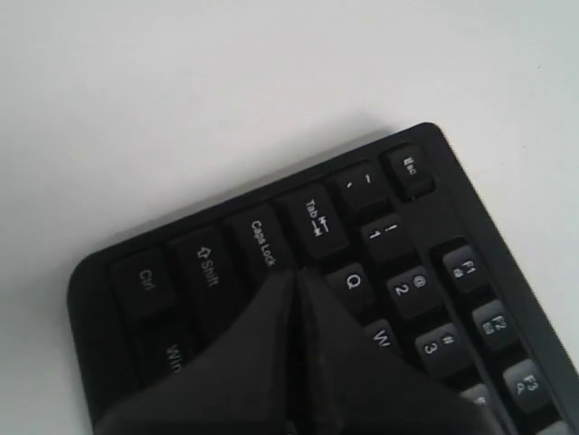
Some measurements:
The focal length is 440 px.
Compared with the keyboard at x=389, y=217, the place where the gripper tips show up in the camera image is lower.
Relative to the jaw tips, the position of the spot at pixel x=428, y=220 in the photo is higher.
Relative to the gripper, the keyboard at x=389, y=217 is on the right.
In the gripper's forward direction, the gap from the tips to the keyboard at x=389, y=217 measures 3.7 cm.
